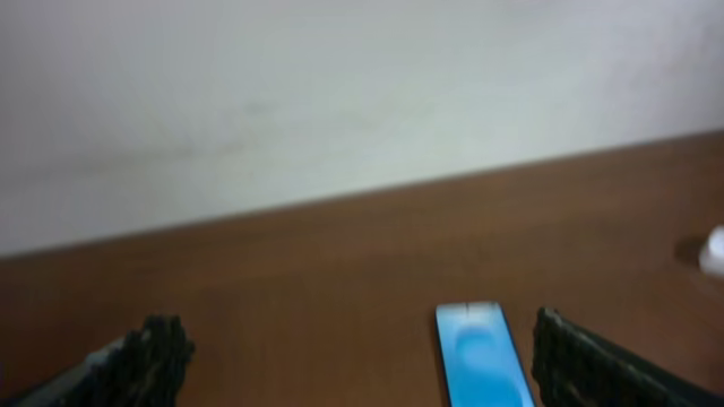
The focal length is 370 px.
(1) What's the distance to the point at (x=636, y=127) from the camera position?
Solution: 0.635 m
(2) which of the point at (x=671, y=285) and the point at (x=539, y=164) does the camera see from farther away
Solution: the point at (x=539, y=164)
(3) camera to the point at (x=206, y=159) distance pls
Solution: 0.541 m
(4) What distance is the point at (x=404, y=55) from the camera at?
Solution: 0.498 m
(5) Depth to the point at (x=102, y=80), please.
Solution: 0.457 m
